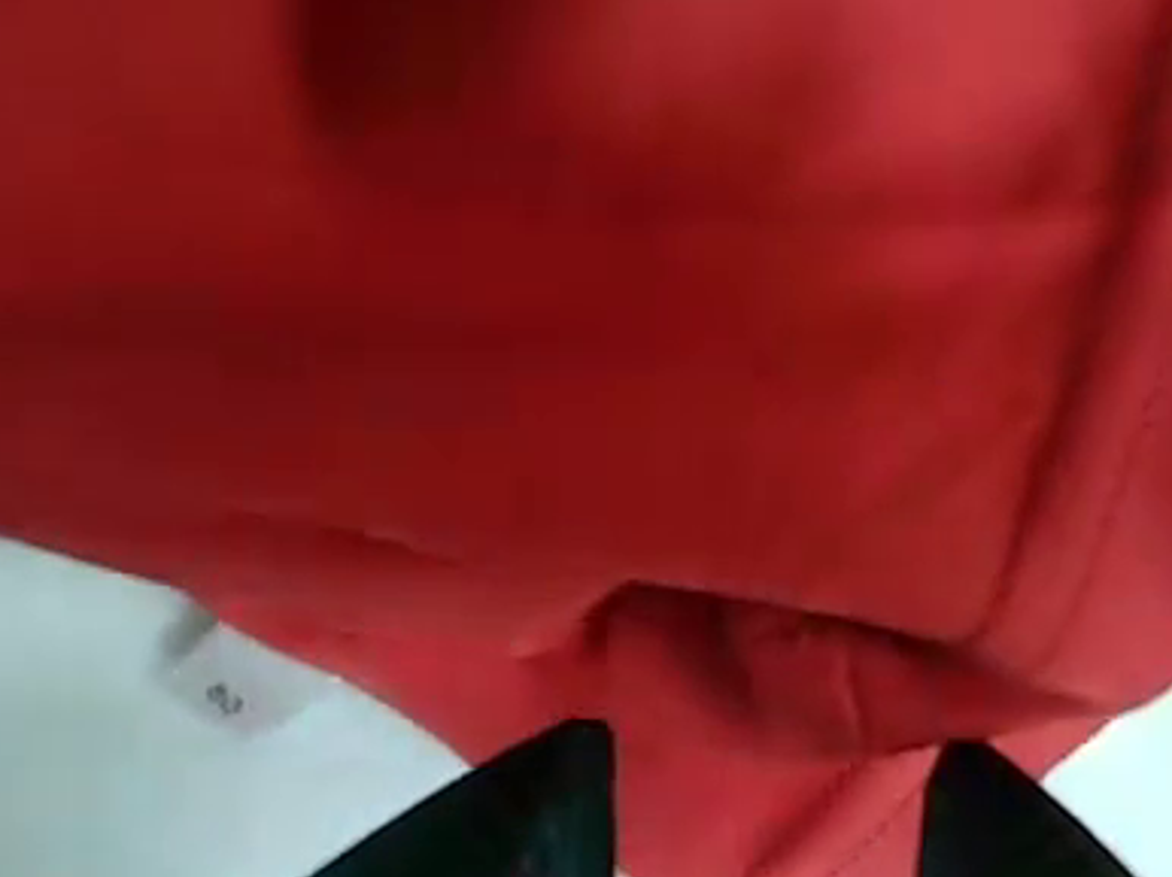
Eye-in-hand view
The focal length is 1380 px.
### Please tell me the depth of the small white tag as seen from the camera.
0.169 meters

### Please tell me the depth of the red shirt as seen from the camera.
0.145 meters

### Let's figure out how wide the small white tag is.
0.015 meters

### How far is the small white tag seen at <247, 687> to the red shirt seen at <286, 125>?
0.067 meters

